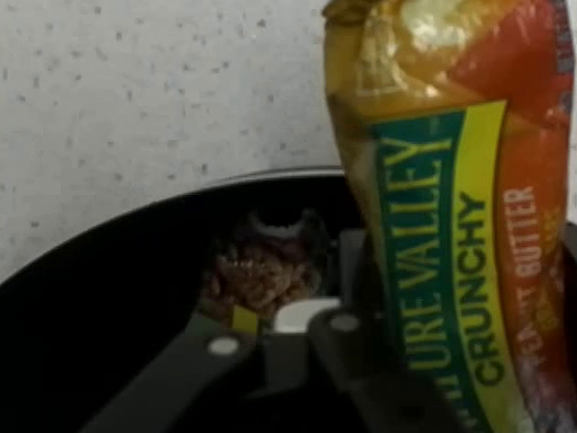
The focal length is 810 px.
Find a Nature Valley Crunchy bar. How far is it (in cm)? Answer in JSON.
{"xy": [449, 50], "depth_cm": 12.7}
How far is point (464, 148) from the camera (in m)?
0.131
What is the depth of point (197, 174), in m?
0.259
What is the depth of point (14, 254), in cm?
26.7
